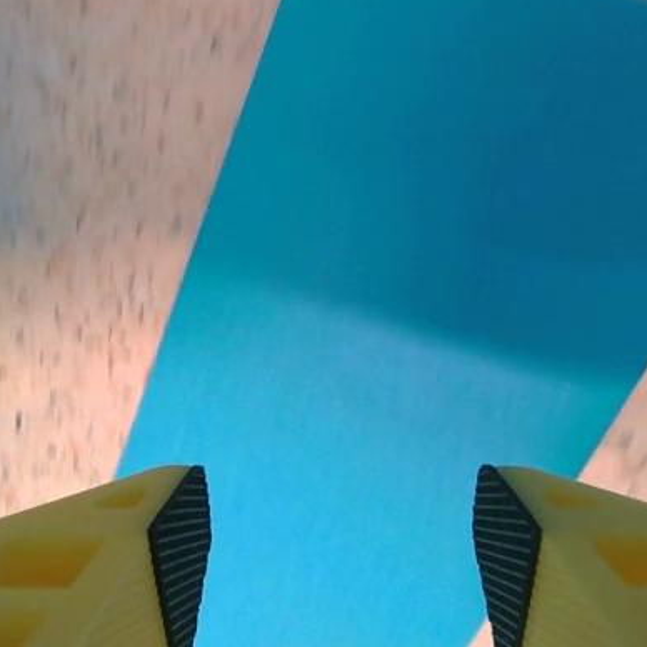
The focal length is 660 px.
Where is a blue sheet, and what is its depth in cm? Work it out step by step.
Position in the image: (499, 160)
Edge pixels: (199, 237), (625, 395)
Size in the image = √((625 - 199)² + (395 - 237)²) = 454 px
Actual size ≈ 9.8 cm
Depth = focal length × actual size / size in the image = 660 × 9.8 / 454 = 14.2 cm
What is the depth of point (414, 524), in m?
0.148
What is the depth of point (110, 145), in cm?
15.7
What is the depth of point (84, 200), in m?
0.162
